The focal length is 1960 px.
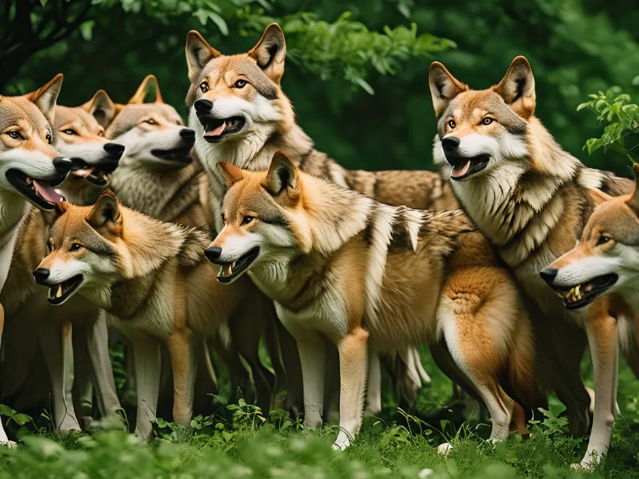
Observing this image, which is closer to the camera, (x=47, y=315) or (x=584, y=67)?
(x=47, y=315)

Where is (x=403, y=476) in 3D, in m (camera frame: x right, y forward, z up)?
(0.49, 11.36, -1.38)

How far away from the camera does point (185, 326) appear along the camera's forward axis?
47.6 ft

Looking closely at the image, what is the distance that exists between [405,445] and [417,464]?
993mm

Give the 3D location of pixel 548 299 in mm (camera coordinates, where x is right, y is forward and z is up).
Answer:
(1631, 13914, -423)

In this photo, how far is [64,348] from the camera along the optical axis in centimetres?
1519

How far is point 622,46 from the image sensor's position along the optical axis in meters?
28.5

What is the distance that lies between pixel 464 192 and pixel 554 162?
2.25 feet

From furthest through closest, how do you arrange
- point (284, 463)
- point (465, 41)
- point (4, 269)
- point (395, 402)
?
point (465, 41)
point (395, 402)
point (4, 269)
point (284, 463)

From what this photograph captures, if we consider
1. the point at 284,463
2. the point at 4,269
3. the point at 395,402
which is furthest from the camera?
the point at 395,402

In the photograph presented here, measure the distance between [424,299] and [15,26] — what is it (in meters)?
5.10

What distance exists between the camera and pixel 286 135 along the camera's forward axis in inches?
610

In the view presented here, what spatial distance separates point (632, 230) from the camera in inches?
461

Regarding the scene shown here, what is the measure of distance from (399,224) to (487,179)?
1111 mm

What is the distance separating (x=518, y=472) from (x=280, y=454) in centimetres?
190

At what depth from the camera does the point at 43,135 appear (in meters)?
13.5

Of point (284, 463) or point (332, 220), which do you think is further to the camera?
point (332, 220)

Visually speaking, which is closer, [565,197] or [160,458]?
[160,458]

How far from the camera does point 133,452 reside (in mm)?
10817

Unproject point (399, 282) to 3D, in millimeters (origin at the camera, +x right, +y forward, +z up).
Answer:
(581, 14271, -315)

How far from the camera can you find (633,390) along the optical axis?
20344 millimetres

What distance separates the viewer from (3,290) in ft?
48.2

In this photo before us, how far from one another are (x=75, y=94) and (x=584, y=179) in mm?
8688
